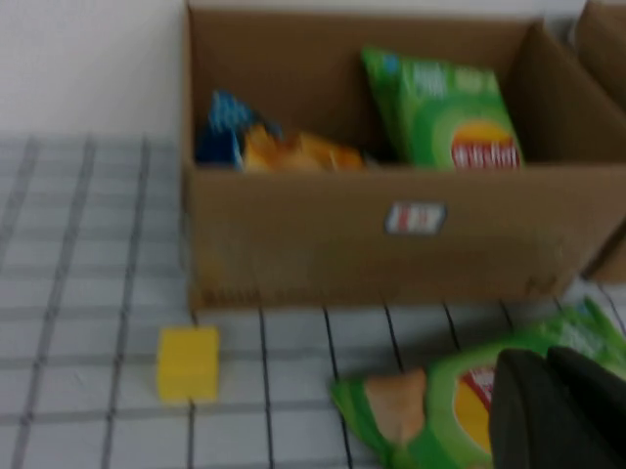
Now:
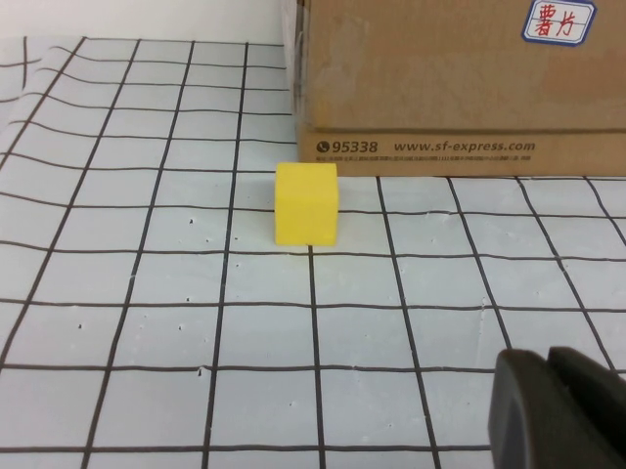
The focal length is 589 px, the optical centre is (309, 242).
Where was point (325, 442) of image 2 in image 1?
out of view
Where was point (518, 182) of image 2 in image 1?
[386, 310]
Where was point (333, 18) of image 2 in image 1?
[211, 222]
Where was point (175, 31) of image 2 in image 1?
[69, 126]
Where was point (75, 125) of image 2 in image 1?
out of view
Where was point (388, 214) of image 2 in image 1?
[267, 358]
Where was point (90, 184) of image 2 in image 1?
out of view
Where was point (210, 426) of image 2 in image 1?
out of view
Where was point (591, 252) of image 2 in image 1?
hidden
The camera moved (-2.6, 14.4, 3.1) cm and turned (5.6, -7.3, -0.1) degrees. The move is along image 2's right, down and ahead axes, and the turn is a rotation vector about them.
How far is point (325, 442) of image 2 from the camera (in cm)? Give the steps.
Match in image 1: out of view, so can't triangulate
Estimated depth ≈ 26.0 cm
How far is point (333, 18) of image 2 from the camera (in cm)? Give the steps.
Match in image 1: (211, 222)
Lens distortion: small
With the camera's turn undone = (211, 222) rotated by (-5.6, 7.3, 0.1) degrees = (287, 279)
Parallax in y = 279 - 18 = 261 px
Pixels from centre = 279 - 242 = 37 px
Depth = (focal length · move down - pixels from centre · move ahead) / parallax = (589 · 14.4 - 37 · 3.1) / 261 = (8481.6 - 114.7) / 261 = 8366.9 / 261 = 32.1 cm
